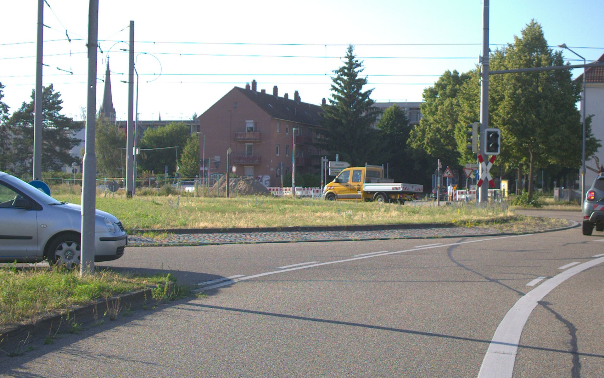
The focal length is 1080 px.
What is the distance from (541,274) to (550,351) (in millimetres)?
7553

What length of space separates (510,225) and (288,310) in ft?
65.4

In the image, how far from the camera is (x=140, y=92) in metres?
52.5

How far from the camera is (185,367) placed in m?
8.29

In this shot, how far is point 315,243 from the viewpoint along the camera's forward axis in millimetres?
21983

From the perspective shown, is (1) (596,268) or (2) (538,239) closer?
(1) (596,268)

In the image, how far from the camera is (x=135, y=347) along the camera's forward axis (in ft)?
29.4

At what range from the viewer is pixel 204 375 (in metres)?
7.98

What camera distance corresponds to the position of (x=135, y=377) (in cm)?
778

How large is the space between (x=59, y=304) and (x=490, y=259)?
11.2 m

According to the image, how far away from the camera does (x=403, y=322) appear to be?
1125cm

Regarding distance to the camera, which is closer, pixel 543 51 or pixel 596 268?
pixel 596 268

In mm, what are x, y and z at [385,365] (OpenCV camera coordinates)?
(680, 1430, 8599)

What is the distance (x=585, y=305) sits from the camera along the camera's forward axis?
43.8ft

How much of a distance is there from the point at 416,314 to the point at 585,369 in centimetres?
302

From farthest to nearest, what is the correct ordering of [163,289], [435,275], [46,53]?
[46,53] > [435,275] > [163,289]

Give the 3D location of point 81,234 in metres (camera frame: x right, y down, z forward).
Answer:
(-3.01, 0.68, 14.83)

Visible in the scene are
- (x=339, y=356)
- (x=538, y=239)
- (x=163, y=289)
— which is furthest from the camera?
(x=538, y=239)

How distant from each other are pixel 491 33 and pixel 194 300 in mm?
30278

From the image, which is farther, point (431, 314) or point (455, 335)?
point (431, 314)

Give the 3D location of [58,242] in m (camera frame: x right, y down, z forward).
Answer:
(-3.34, 0.79, 14.92)

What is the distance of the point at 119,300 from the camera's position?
11.1 meters

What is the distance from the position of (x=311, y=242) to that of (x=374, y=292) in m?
8.41
